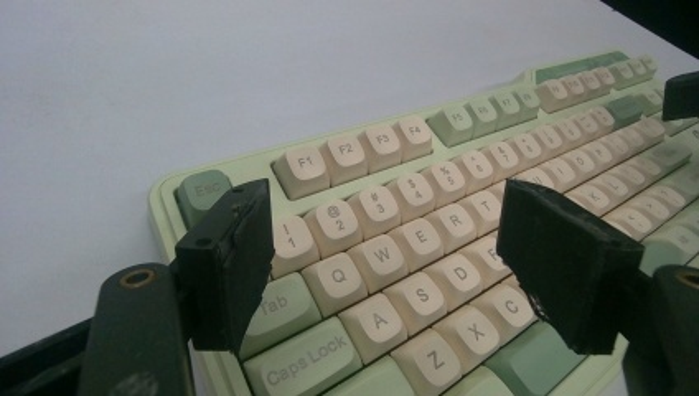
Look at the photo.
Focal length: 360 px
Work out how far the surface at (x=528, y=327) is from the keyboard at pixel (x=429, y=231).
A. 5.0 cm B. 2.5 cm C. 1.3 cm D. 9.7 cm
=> A
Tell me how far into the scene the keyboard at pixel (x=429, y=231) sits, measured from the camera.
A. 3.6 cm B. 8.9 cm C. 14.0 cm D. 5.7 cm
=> C
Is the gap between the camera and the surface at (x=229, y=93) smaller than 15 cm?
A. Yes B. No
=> B
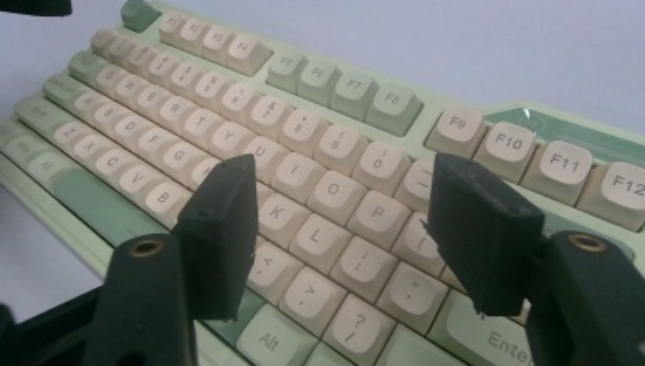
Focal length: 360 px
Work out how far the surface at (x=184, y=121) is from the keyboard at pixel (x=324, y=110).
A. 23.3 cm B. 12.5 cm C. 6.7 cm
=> C
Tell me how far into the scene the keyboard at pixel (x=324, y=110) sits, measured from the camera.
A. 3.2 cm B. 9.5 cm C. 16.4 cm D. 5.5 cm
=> C
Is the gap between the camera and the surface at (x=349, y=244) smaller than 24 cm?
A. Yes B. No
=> A
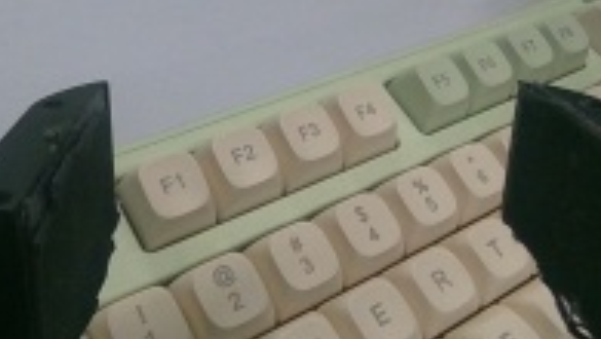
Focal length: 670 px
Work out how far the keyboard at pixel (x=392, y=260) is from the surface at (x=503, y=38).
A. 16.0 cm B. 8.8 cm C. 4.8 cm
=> B
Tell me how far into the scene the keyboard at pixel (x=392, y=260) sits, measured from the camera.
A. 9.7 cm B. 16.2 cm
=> B
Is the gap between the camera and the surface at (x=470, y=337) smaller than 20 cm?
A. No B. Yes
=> B
